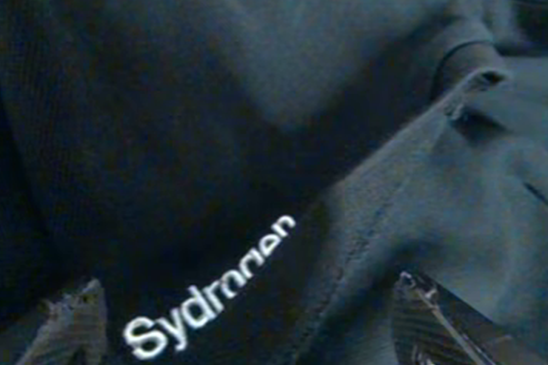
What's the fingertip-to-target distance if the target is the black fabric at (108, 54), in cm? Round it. 7
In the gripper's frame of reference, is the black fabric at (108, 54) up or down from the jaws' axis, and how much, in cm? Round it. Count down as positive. -3
